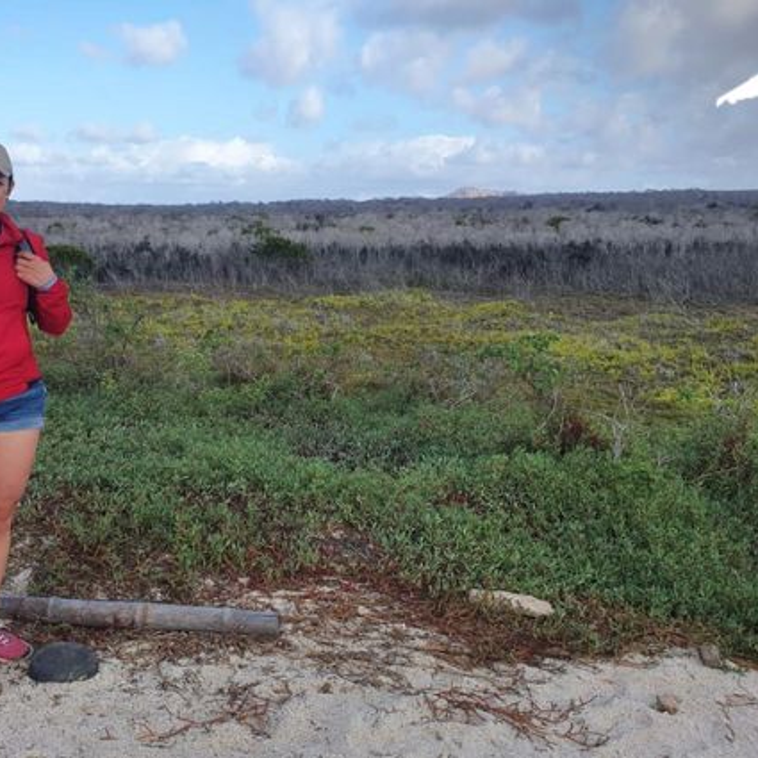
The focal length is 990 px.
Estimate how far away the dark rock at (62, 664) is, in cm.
377.9
